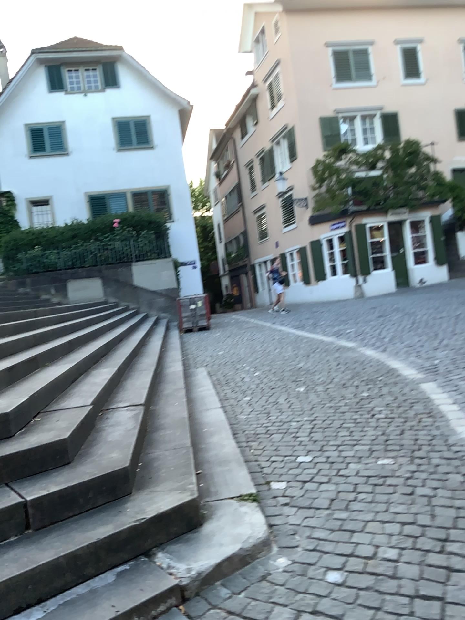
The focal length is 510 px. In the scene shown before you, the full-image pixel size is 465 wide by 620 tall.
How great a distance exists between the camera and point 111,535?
7.21ft

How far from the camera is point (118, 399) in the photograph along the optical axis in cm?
405

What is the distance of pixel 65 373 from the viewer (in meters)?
4.33

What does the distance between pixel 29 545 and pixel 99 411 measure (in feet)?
4.95

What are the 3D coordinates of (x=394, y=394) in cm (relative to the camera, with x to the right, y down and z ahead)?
(148, 83, 466)

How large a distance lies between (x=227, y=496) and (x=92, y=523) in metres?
0.75

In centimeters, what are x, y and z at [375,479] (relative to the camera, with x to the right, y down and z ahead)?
(82, 101, 295)

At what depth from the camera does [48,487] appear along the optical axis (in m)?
2.39

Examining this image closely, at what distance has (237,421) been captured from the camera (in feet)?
14.5

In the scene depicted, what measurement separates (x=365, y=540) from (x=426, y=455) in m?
1.11

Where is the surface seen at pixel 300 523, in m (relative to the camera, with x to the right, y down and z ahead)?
(0.34, 1.08, 2.53)

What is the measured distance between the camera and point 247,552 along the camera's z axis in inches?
88.2

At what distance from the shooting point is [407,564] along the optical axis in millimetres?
2115

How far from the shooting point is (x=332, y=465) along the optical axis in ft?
10.6

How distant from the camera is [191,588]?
2049 millimetres

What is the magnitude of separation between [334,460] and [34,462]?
181cm
